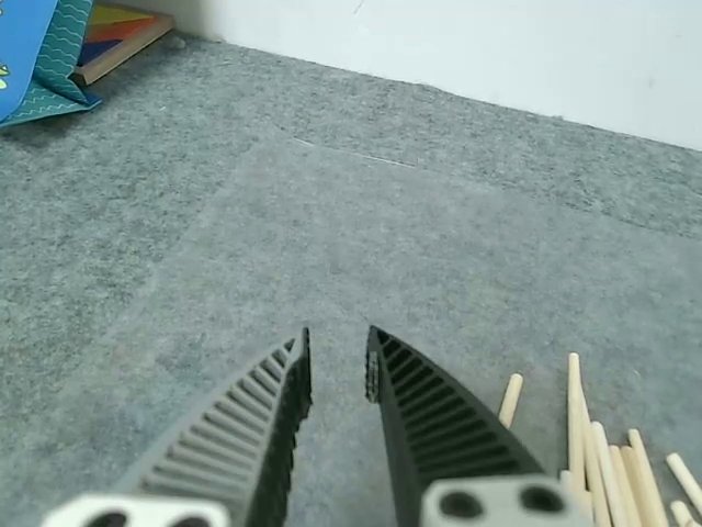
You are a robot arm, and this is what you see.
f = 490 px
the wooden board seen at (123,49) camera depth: 39cm
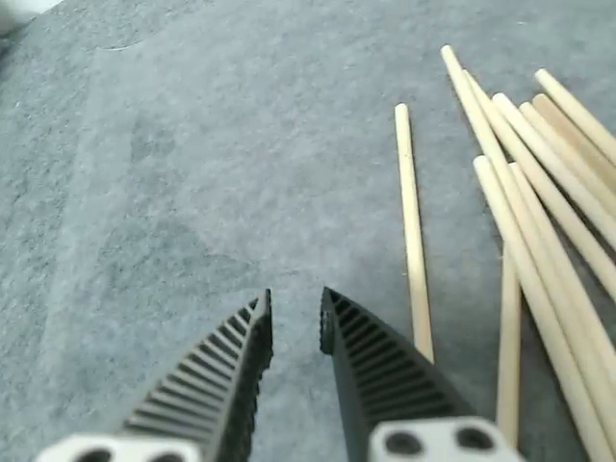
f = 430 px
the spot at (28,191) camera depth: 28cm
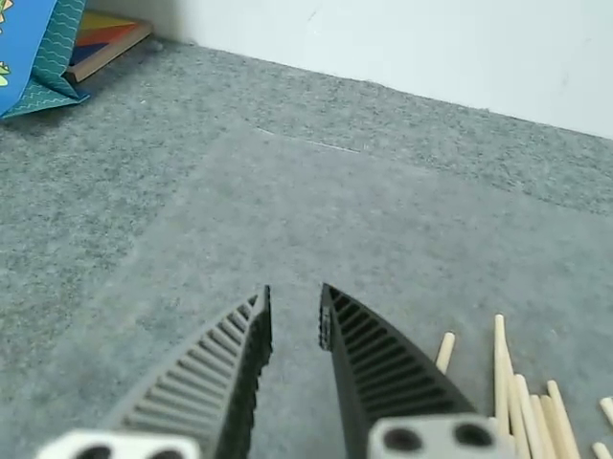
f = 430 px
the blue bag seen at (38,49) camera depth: 30cm
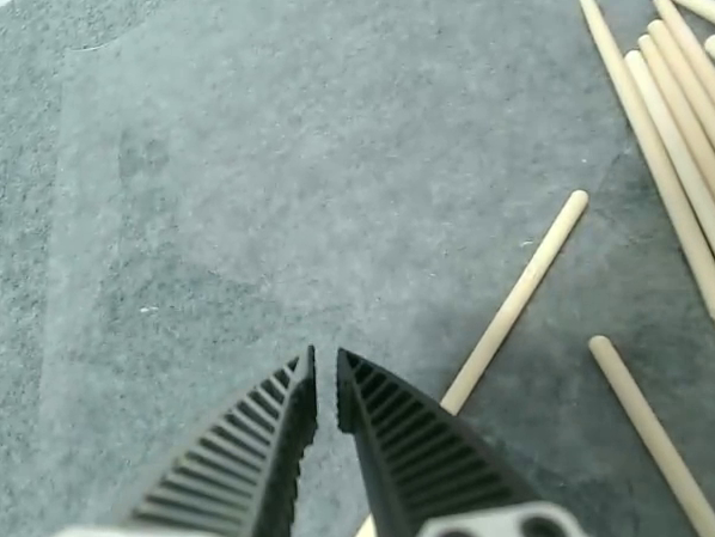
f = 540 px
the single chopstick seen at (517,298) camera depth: 17cm
